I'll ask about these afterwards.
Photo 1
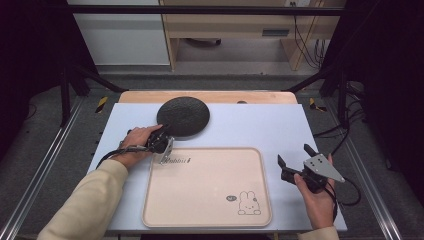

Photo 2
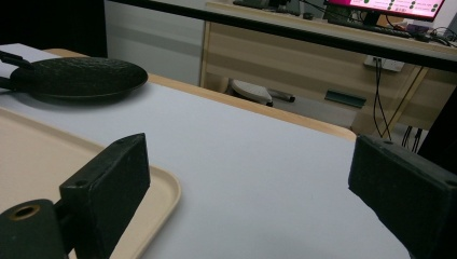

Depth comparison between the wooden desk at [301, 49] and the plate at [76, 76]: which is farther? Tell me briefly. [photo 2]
The wooden desk is further away.
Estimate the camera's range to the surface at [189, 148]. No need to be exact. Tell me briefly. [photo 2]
Roughly 305 mm from the viewpoint.
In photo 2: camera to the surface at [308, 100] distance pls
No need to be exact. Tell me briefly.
2129 mm, roughly.
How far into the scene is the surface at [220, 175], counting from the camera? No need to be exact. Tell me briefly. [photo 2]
Roughly 270 mm from the viewpoint.
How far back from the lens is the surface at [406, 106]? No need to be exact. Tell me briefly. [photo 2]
About 1193 mm from the camera.
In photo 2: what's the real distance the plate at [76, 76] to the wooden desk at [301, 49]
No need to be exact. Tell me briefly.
It's about 1125 mm.
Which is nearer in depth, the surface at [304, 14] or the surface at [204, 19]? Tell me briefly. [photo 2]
The surface at [204, 19] is the nearer one.
